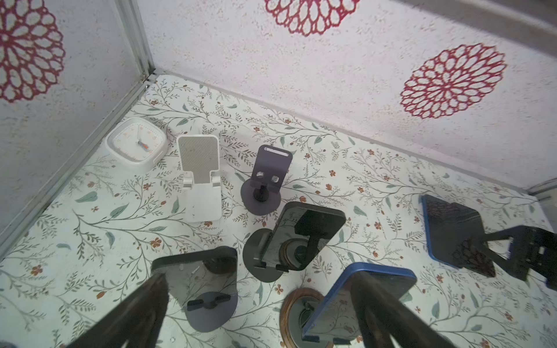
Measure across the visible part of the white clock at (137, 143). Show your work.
Real size ~ 10.2 cm
Edge pixels: (117, 125), (158, 161)
Size in pixels = sqrt((158 - 117)**2 + (161 - 125)**2) = 55 px
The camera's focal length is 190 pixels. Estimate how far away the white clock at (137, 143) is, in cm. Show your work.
Depth = focal length * real size / size in pixels = 190 * 10.2 / 55 = 35.2 cm
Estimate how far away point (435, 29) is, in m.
0.370
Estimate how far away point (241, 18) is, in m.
0.415
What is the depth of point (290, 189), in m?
0.429
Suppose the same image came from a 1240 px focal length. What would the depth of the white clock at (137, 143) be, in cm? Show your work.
Depth = focal length * real size / size in pixels = 1240 * 10.2 / 55 = 230.0 cm
